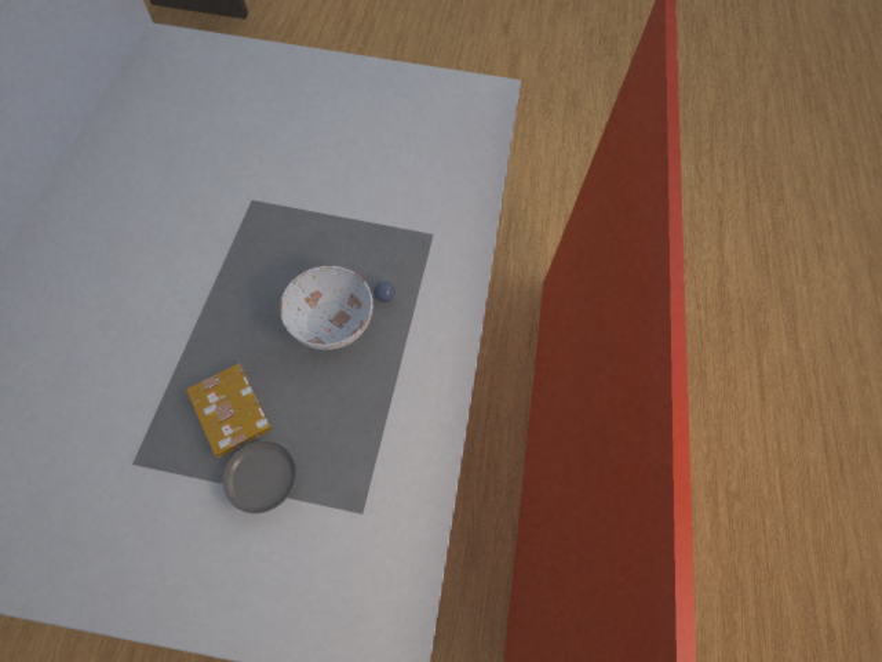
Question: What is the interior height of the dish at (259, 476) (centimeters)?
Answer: 1.5 centimeters.

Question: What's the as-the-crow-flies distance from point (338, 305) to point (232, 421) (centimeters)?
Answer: 27.5 centimeters.

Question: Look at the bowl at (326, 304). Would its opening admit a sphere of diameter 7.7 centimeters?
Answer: Yes.

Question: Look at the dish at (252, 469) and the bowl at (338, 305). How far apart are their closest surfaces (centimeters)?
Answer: 16.6 centimeters.

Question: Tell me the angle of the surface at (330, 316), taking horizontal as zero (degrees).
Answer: 0 deg.

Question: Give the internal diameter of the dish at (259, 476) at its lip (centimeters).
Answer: 11.1 centimeters.

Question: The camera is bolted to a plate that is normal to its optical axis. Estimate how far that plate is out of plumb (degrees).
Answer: 63 deg.

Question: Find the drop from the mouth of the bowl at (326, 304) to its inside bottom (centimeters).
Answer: 6.4 centimeters.

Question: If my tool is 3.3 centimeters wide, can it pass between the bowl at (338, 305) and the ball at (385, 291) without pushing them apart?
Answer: No.

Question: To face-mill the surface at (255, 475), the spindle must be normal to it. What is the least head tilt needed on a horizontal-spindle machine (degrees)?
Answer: 90 deg.

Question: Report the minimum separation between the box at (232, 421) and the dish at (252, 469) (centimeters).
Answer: 1.0 centimeters.

